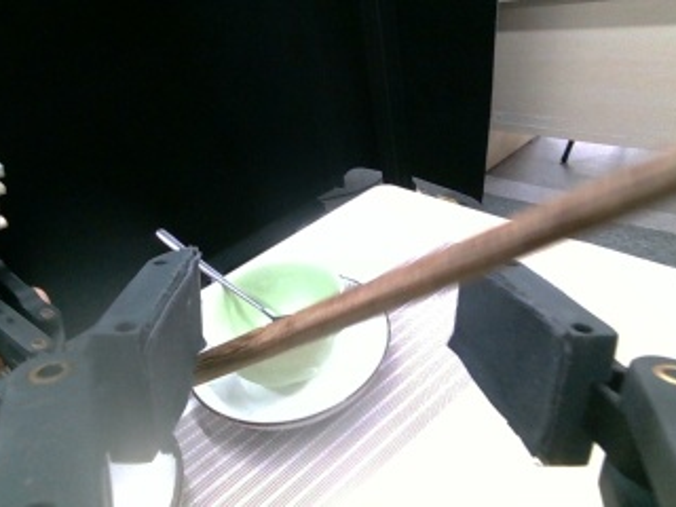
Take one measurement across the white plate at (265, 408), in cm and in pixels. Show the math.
Actual span ≈ 13.3 cm
Edge pixels: (226, 416), (385, 353)
Span in pixels = √((385 − 226)² + (416 − 353)²) = 171 px
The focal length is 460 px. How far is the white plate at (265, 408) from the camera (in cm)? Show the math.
Distance = focal length × actual span / span in pixels = 460 × 13.3 / 171 = 35.8 cm
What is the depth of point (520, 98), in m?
1.566
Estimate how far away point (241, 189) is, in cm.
156.0
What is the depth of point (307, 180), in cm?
173.2
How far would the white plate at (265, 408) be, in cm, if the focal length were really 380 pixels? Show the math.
Distance = focal length × actual span / span in pixels = 380 × 13.3 / 171 = 29.6 cm
